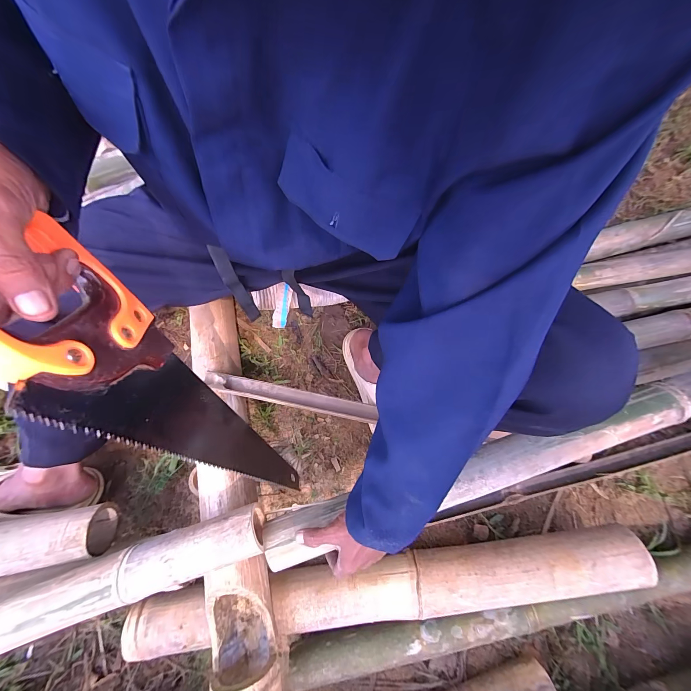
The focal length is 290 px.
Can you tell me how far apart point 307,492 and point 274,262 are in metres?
0.465

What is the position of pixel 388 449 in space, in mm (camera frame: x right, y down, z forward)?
(43, 104, 292)

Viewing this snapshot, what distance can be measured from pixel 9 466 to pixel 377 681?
2.623ft

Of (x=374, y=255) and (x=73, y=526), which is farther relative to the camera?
(x=73, y=526)

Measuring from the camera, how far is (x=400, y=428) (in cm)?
27.4

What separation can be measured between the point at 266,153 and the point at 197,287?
29.4 cm

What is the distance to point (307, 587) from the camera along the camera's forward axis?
480 millimetres

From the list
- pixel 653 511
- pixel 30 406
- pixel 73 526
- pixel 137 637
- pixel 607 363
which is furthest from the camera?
pixel 653 511

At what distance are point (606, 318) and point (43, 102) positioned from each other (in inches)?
18.48

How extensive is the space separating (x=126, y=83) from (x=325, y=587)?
2.092 feet

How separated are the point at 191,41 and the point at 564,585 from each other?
70.7cm

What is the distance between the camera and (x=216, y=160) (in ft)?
0.713

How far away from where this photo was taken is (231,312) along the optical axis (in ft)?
2.049

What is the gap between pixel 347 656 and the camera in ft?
1.524

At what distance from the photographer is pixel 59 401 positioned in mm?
180

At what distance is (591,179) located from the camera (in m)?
0.147

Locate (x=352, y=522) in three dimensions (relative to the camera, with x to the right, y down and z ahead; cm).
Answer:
(0.8, 21.6, 35.6)

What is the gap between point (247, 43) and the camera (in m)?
0.159

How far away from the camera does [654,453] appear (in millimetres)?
559

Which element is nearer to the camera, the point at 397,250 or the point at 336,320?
the point at 397,250

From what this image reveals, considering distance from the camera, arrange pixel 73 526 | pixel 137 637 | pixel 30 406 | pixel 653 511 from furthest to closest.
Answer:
pixel 653 511
pixel 137 637
pixel 73 526
pixel 30 406

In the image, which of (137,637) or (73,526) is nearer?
(73,526)

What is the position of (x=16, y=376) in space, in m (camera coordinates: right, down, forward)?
(-0.182, 0.017, 0.161)
